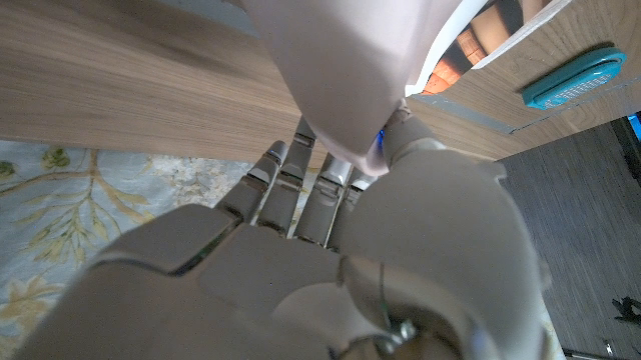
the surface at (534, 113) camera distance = 40 centimeters.
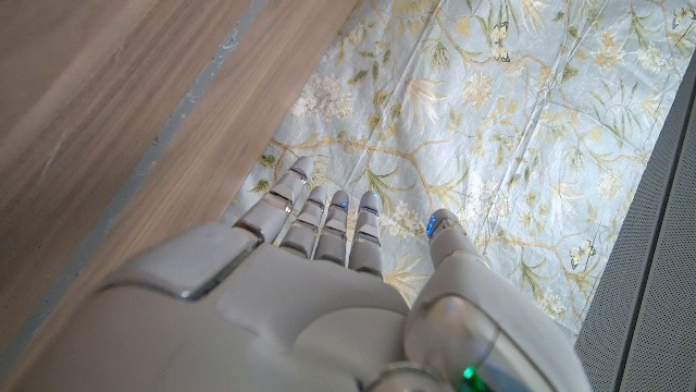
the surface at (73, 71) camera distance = 12 centimeters.
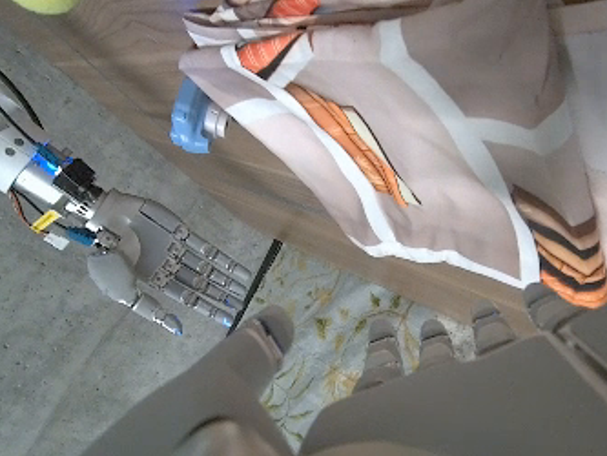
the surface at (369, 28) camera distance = 22 centimeters.
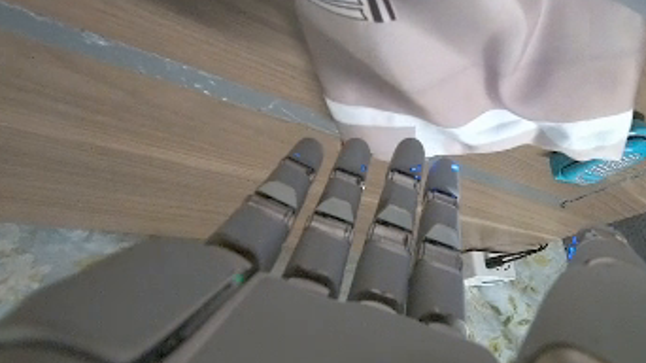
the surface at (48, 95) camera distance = 27 centimeters.
